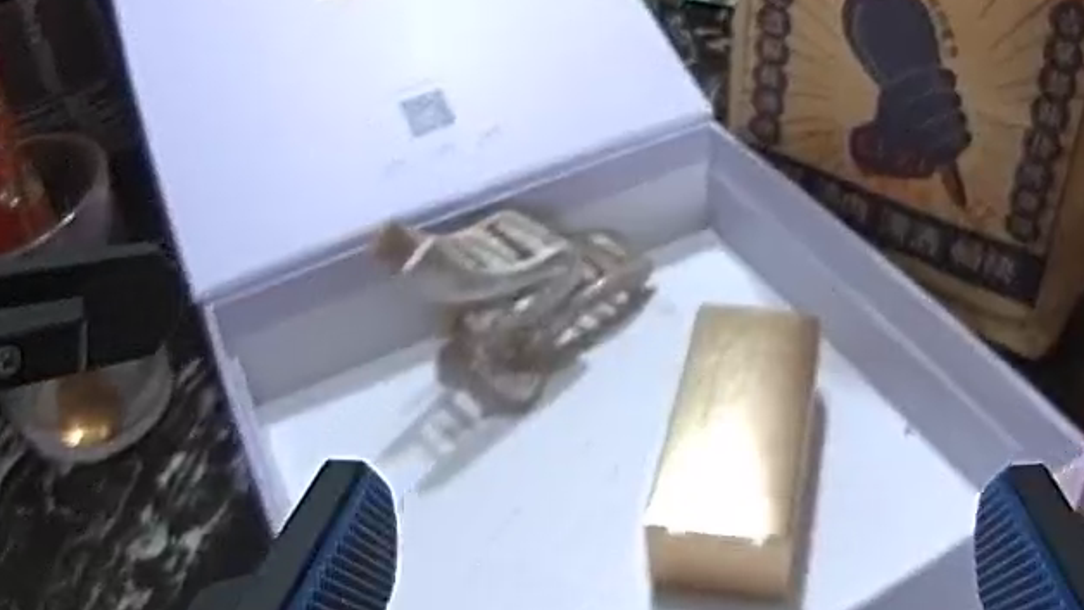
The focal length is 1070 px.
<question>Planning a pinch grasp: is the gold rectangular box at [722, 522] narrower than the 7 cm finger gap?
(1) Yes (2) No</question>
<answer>(1) Yes</answer>
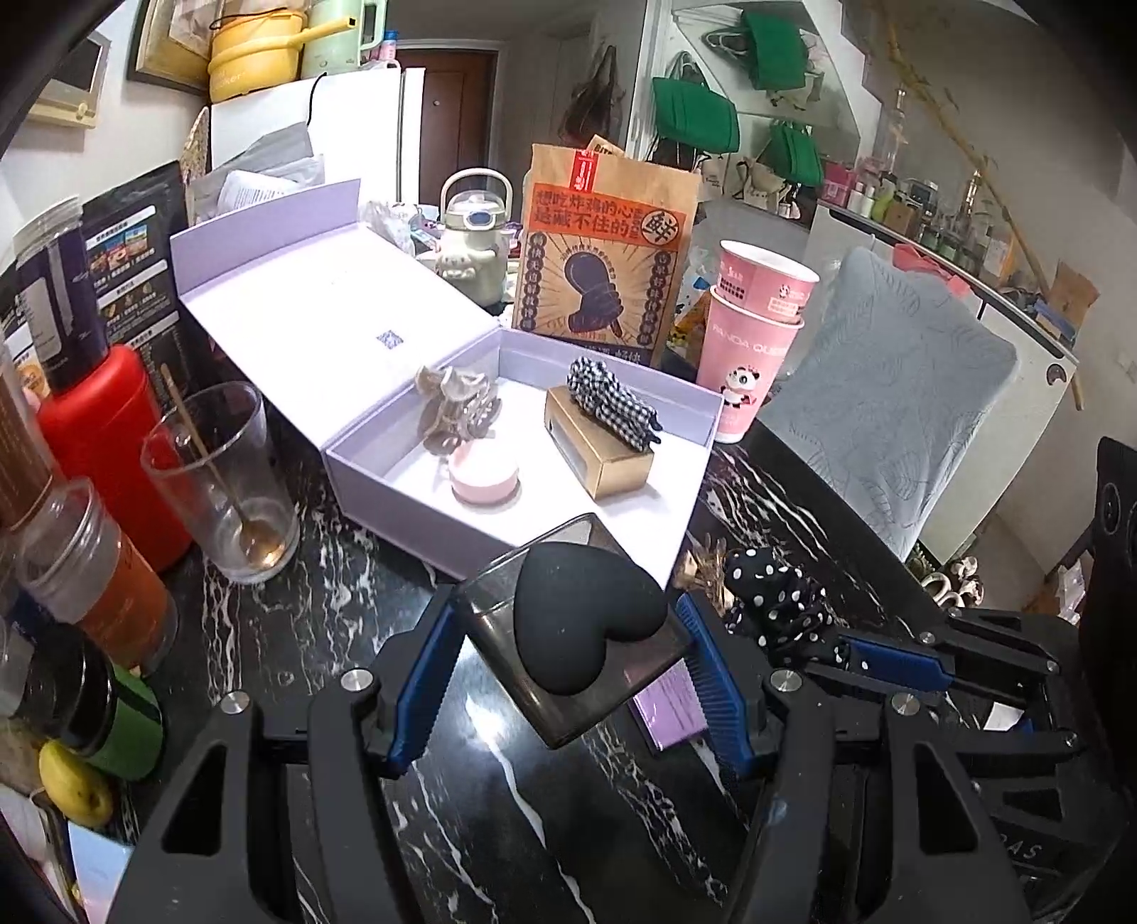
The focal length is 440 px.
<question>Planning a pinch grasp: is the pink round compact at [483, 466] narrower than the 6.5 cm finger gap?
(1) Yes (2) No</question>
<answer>(1) Yes</answer>
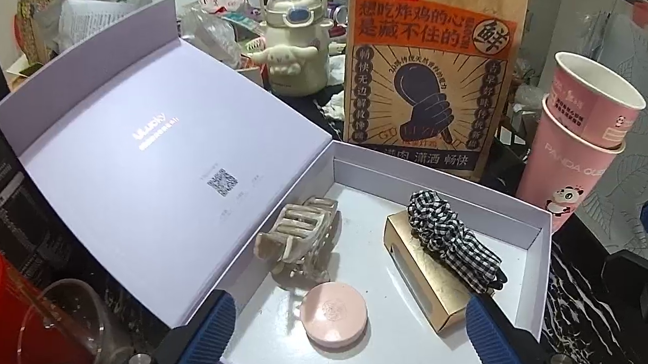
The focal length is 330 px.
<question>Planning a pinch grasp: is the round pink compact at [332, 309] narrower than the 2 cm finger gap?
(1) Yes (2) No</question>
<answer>(2) No</answer>
